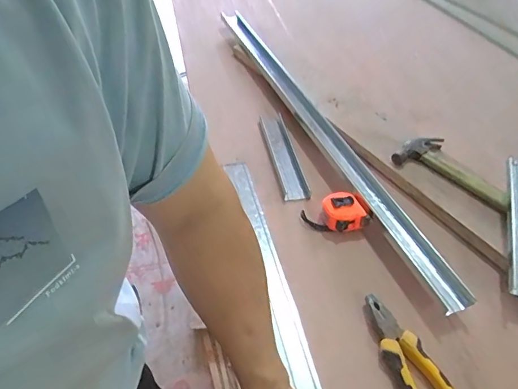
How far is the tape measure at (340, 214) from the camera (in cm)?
71.6
